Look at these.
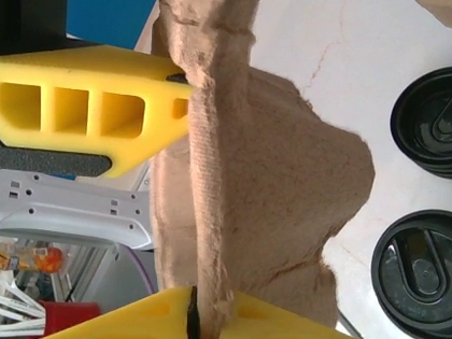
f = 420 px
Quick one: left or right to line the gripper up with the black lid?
right
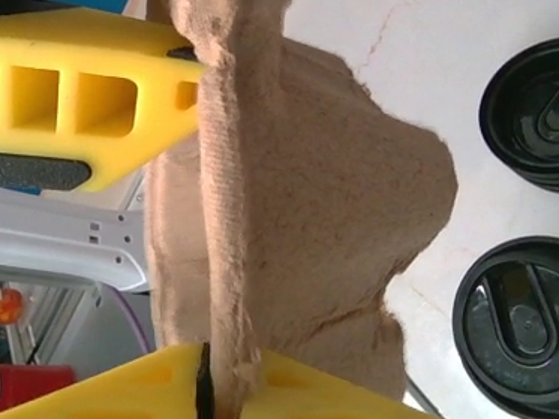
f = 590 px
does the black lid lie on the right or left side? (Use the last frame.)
right
